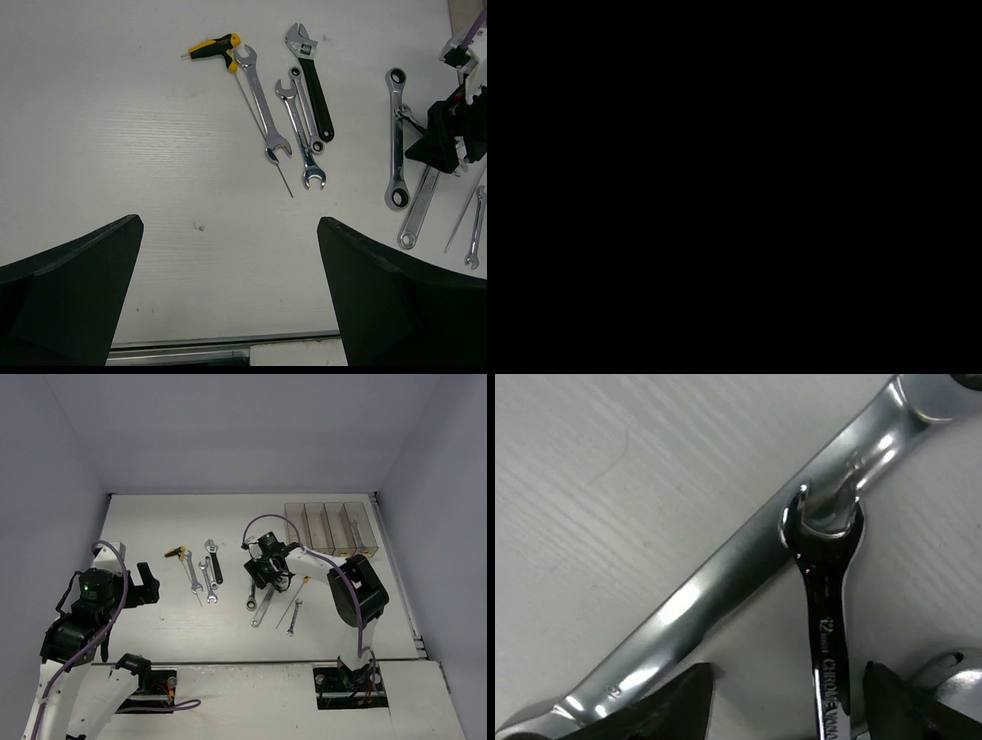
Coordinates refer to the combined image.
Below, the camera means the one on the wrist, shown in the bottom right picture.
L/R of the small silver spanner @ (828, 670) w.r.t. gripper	Right
